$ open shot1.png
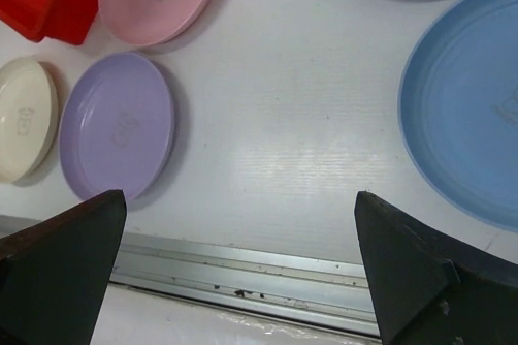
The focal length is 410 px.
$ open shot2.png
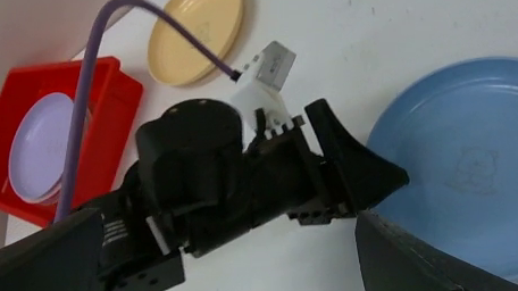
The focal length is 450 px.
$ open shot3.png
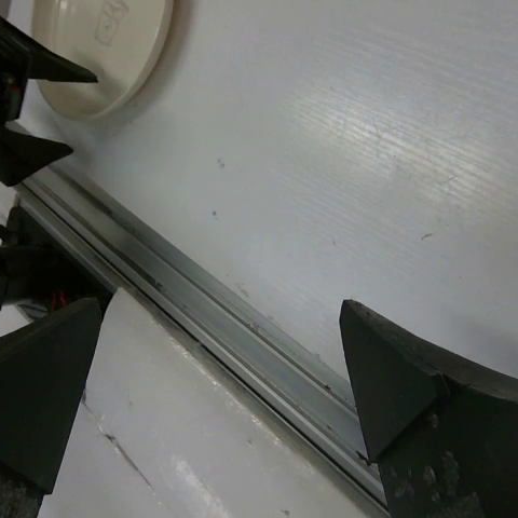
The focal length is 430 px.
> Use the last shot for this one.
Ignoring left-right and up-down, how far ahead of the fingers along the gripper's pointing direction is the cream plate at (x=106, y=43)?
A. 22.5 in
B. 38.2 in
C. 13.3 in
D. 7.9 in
C. 13.3 in
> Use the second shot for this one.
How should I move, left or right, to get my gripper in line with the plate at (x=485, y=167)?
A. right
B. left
A. right
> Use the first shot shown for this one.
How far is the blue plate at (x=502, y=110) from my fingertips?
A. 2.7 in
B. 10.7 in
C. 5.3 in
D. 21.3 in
B. 10.7 in
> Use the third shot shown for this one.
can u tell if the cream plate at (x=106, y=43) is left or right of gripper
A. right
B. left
B. left
